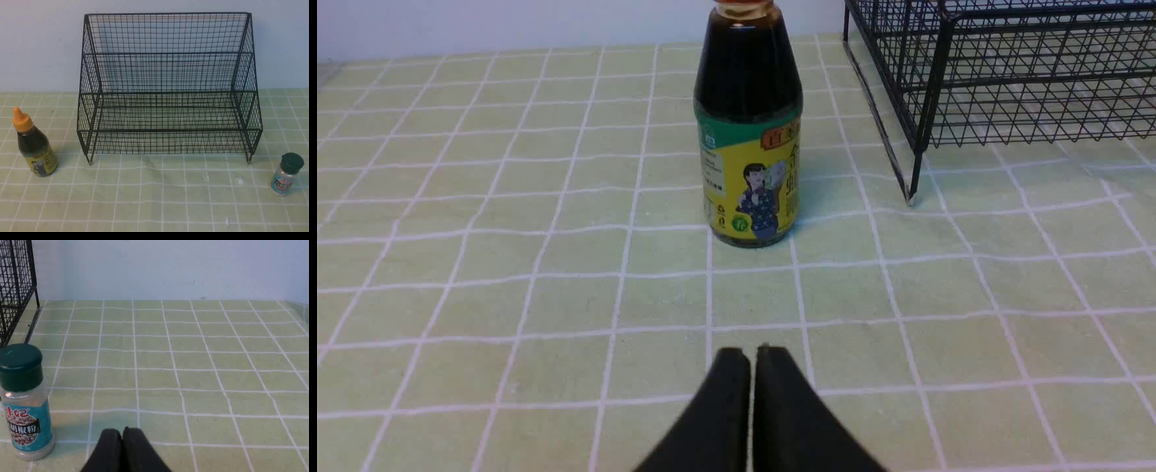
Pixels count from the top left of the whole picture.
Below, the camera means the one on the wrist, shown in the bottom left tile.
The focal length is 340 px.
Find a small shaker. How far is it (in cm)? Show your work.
Position in the image: (25, 400)
Edge pixels: (3, 406), (47, 397)
Size in the image = √((47 − 3)² + (406 − 397)²) = 45 px
Actual size ≈ 3.5 cm
Distance from the camera = focal length × actual size ÷ size in the image = 340 × 3.5 ÷ 45 = 26.4 cm
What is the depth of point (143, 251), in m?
0.537
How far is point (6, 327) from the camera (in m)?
0.413
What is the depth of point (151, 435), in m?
0.328
